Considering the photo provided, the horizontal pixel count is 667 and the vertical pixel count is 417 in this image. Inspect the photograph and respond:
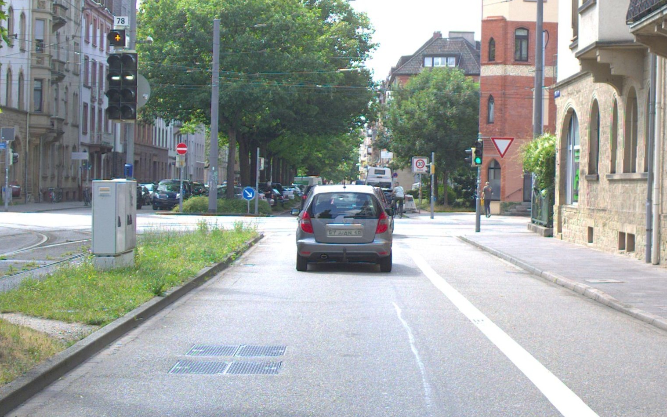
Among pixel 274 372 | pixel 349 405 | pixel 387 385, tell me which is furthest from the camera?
pixel 274 372

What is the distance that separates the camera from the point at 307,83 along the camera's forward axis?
7809 centimetres

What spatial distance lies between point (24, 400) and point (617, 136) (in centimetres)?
2794

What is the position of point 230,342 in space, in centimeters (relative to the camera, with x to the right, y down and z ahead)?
(-100, 130, 1471)

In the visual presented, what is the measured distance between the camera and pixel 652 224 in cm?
3177

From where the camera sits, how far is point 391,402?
10717mm

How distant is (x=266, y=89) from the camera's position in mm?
76026

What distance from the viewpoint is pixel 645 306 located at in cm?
2047

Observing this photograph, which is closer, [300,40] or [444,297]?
[444,297]

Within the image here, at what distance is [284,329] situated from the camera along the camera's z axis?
16.2 meters

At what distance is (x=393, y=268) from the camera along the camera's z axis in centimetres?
2829

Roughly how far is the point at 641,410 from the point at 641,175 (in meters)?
22.8

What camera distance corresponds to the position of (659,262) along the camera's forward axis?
30.3m

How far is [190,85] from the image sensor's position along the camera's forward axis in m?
77.4

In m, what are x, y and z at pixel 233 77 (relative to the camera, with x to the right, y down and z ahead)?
(-5.12, -6.64, 77.20)

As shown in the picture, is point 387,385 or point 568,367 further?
point 568,367

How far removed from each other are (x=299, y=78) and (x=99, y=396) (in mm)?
67635

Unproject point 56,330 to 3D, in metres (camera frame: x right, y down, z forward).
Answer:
(-2.73, 1.19, 14.84)

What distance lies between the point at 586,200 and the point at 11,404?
1351 inches

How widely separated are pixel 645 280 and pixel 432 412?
15.3 meters

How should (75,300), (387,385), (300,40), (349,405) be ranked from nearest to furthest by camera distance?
1. (349,405)
2. (387,385)
3. (75,300)
4. (300,40)

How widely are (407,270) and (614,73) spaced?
9.17 m

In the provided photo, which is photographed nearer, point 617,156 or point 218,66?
point 617,156
